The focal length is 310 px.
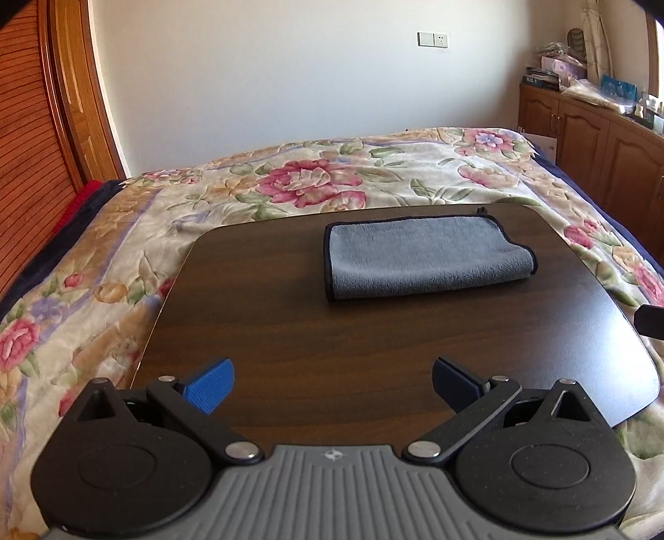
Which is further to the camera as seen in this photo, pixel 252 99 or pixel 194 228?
pixel 252 99

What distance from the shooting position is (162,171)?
0.888 meters

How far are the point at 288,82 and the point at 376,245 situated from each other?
4.644 ft

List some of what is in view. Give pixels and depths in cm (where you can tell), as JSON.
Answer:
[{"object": "dark wooden tray table", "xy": [291, 332], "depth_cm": 34.9}, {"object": "grey towel", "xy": [428, 260], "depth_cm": 41.3}, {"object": "white wall", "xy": [291, 83], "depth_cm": 137.5}, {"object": "floral blanket", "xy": [311, 183], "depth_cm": 71.7}, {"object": "wooden headboard", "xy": [37, 175]}]

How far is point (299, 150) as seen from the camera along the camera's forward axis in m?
0.877

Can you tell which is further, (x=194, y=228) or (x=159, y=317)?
(x=194, y=228)

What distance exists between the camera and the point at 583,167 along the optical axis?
1043 mm

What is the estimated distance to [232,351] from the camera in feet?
1.092

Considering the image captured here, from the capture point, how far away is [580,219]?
50.7cm

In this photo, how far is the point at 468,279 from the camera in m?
0.366

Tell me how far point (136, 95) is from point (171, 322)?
174.4 cm

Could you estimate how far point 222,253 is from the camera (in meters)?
0.490

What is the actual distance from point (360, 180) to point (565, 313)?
535 mm

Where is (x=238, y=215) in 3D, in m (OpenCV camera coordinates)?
(-0.203, -0.151, 0.620)

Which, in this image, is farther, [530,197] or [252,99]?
[252,99]

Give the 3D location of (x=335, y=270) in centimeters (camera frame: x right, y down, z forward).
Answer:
(0.1, -2.0, 37.5)

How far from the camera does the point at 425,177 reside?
2.252ft

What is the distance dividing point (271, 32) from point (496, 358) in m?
1.730
